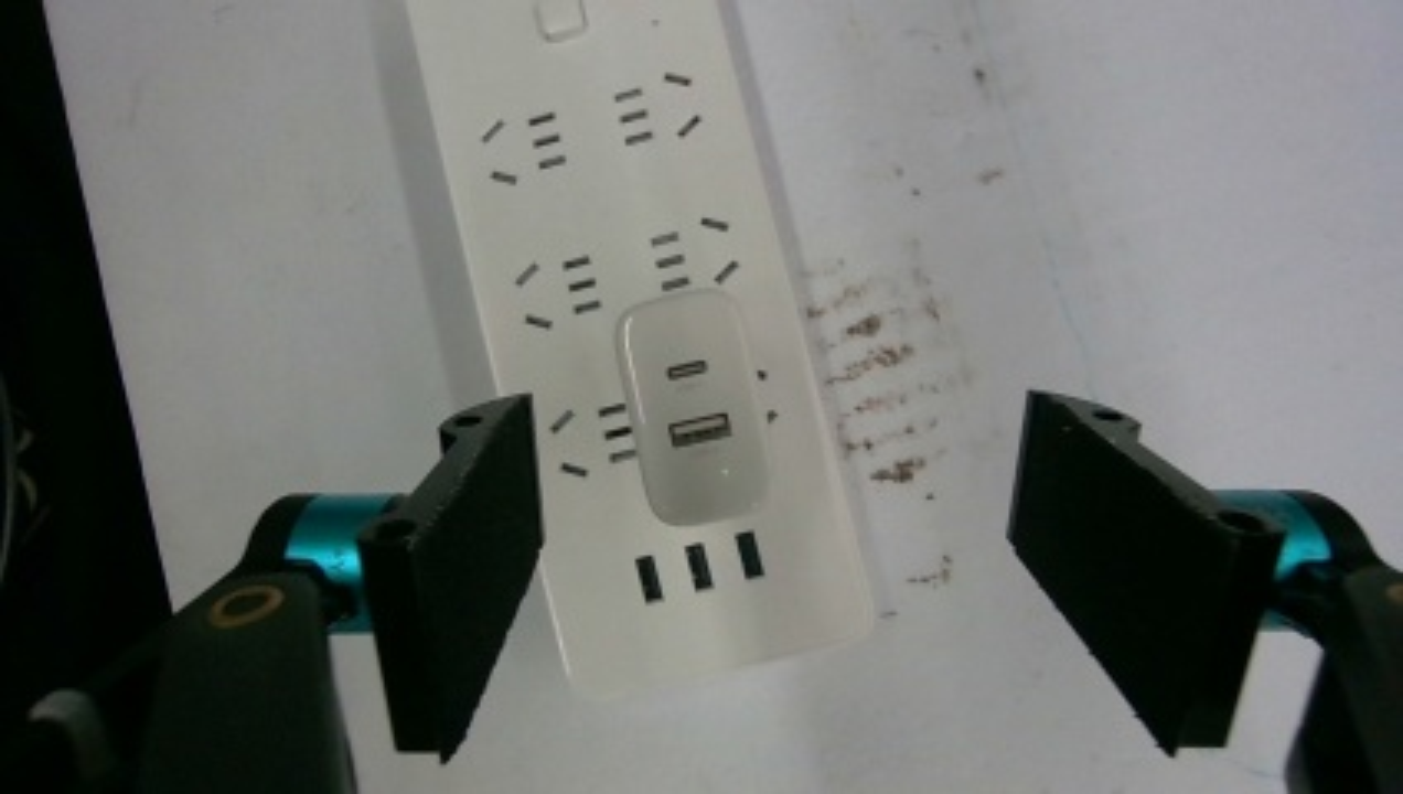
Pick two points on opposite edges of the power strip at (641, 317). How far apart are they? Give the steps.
Physical size ≈ 8.4 cm
Opposite edges: (492, 354), (787, 281)
Apparent size = √((787 − 492)² + (354 − 281)²) = 304 px
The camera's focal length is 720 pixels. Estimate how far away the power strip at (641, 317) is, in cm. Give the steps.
Depth = focal length × physical size ÷ apparent size = 720 × 8.4 ÷ 304 = 19.9 cm
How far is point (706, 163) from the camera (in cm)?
19.7
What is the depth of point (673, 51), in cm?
19.9
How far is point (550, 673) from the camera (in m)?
0.223
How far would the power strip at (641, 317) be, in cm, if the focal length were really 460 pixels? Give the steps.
Depth = focal length × physical size ÷ apparent size = 460 × 8.4 ÷ 304 = 12.7 cm
